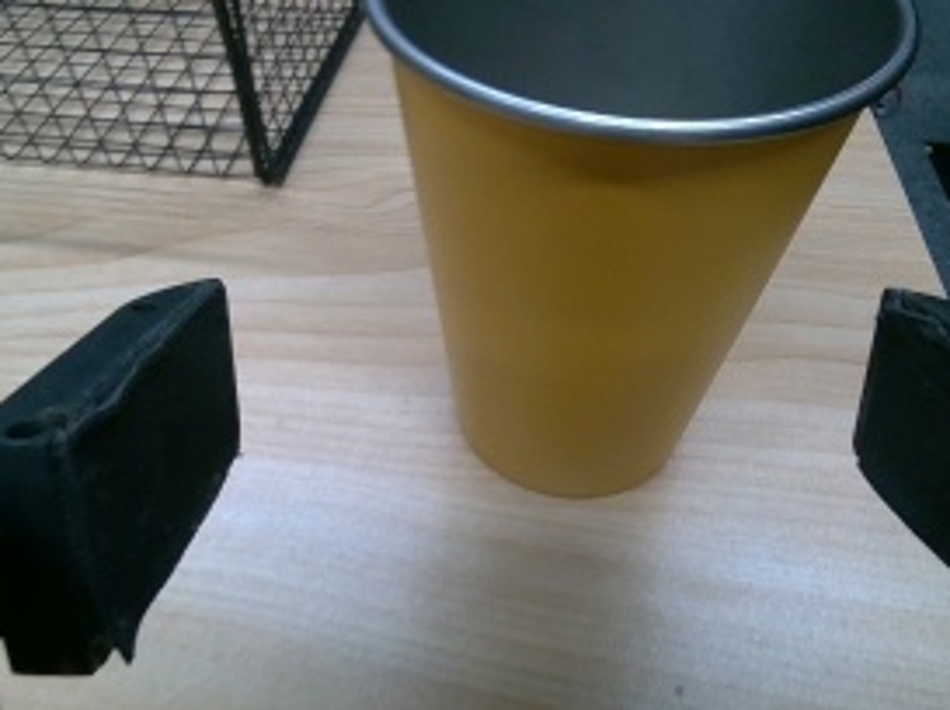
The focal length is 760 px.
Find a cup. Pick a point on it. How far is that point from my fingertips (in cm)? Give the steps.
Where the fingertips would meet: at (542, 339), depth ≈ 11.2 cm
Cup: at (645, 40), depth ≈ 16.4 cm
Ahead = object depth - fingertip depth = 16.4 - 11.2 = 5.2 cm
Right of the fingertips ≈ 2.7 cm
Down from the fingertips ≈ -6.2 cm
Straight-line distance = √(ahead² + right² + down²) = √(5.2² + 2.7² + (-6.2)²) = 8.5 cm
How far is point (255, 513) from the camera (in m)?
0.177
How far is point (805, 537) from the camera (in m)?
0.174
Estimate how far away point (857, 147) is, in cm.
28.1
